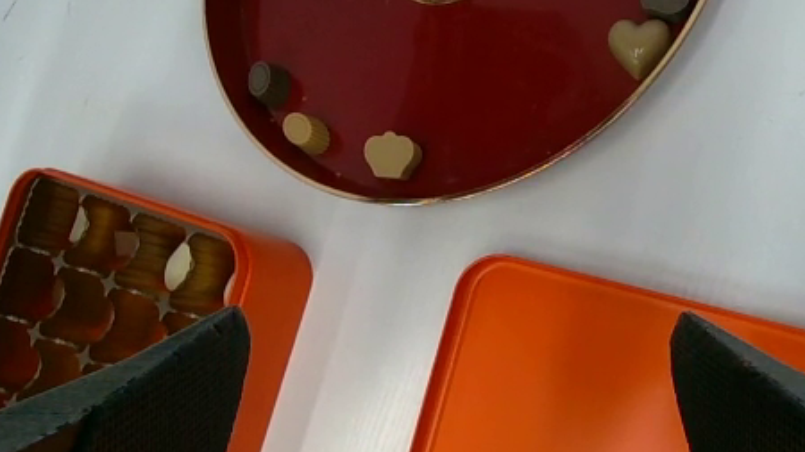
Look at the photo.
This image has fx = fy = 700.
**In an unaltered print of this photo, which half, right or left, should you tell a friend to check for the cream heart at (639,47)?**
right

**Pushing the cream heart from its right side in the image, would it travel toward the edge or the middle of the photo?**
the middle

